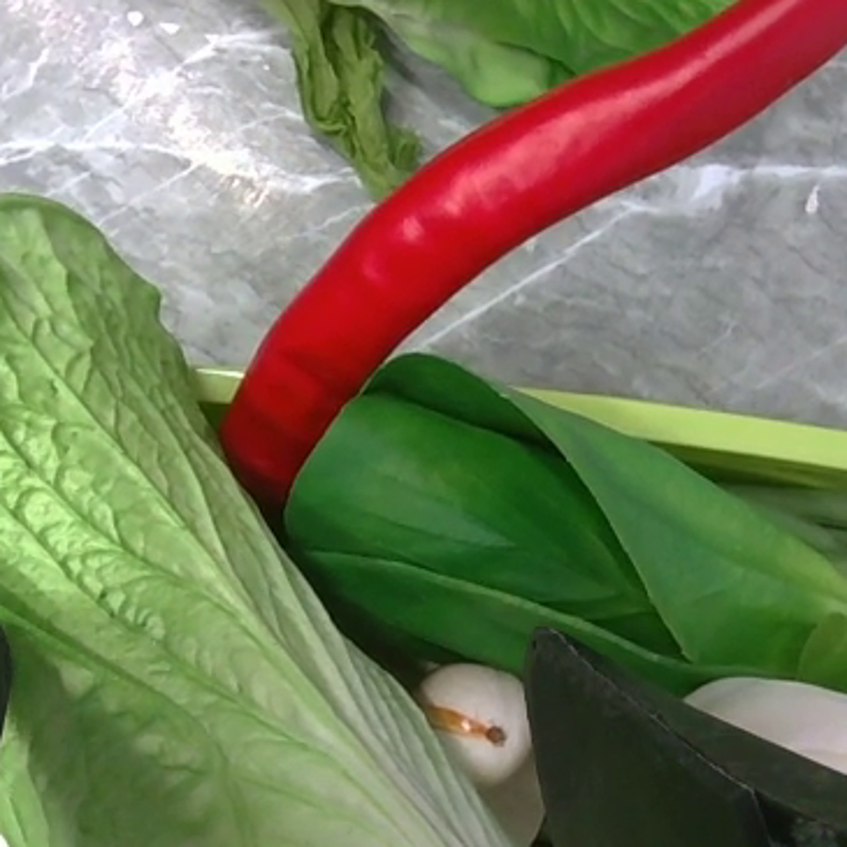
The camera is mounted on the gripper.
Q1. Should a rope on the red chili at (625, 124) be pulled leftwards to centre it in the frame?
Options: no | yes
A1. yes

Q2. If we cropped this photo down to only its right half, would the part of the lime green tray at (736, 449) still be in it?
Options: yes | no
A2. yes

